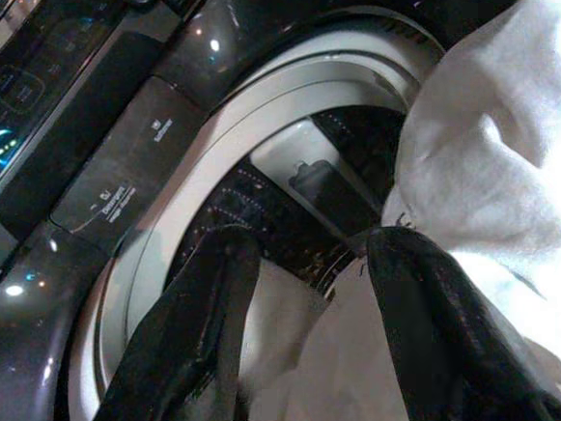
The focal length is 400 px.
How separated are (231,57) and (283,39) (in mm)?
55

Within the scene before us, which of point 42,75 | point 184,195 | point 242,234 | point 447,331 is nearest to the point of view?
point 447,331

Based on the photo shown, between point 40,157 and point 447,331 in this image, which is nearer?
point 447,331

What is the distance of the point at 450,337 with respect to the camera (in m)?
0.063

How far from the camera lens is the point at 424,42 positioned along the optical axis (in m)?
0.373

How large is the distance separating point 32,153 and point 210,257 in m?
0.274

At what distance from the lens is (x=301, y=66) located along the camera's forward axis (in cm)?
42.1

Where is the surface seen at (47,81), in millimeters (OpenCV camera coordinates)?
(-163, -91, 273)

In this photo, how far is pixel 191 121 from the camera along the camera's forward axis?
0.364 meters

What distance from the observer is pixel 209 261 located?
0.078m

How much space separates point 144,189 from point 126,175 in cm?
2.3

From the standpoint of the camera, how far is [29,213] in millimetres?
307

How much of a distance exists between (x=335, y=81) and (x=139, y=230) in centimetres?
27.1

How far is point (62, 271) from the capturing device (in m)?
0.338

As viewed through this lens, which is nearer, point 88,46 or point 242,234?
point 242,234

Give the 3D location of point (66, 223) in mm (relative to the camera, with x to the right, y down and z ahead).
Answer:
(-180, 11, 329)

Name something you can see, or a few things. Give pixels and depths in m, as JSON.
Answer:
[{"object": "washer drum", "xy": [176, 204], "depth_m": 0.435}]

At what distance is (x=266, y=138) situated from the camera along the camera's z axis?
1.631ft
